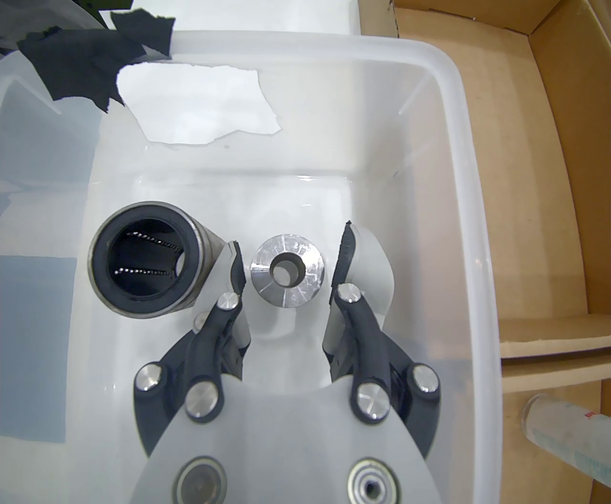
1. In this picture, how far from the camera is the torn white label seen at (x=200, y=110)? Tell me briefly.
Roughly 11.7 cm.
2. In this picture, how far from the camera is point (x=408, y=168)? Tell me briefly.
Roughly 11.2 cm.
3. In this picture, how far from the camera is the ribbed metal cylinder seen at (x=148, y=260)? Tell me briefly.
Roughly 11.6 cm.
